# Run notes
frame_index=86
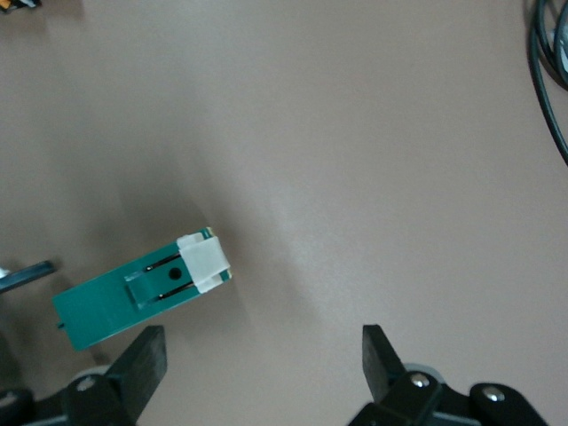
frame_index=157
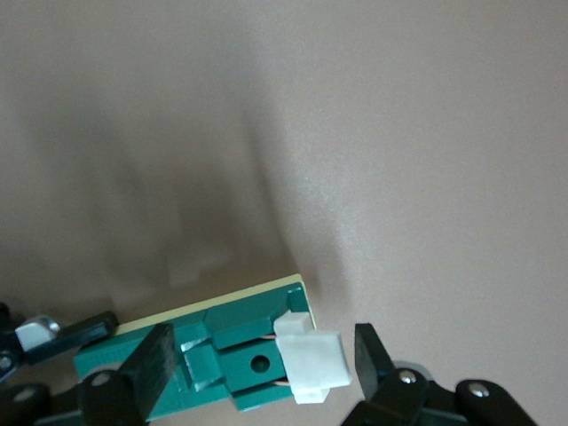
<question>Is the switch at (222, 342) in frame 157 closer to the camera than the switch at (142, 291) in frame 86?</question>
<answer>Yes</answer>
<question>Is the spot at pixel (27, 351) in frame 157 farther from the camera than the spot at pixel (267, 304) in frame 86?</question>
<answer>No</answer>
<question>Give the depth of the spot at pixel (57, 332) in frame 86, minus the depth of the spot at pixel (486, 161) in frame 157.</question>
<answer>6.4 cm</answer>
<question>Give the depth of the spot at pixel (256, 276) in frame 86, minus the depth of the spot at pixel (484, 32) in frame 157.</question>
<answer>8.9 cm</answer>
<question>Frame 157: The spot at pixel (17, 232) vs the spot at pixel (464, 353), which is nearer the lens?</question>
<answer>The spot at pixel (17, 232)</answer>
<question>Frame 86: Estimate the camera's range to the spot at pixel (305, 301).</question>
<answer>~28.6 cm</answer>
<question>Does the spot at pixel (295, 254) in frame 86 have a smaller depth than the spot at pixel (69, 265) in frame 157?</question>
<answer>No</answer>
